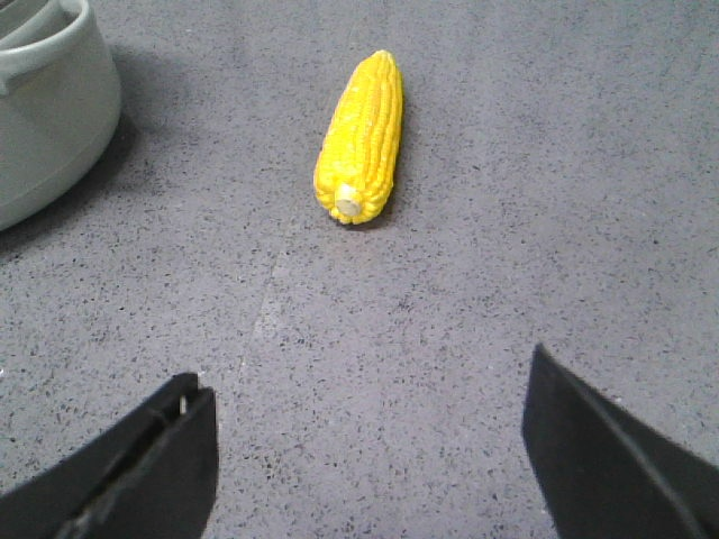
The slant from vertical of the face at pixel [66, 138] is 1 deg.
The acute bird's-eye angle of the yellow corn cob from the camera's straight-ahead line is 10 deg.
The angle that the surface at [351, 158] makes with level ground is 8 deg.
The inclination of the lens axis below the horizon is 52 deg.
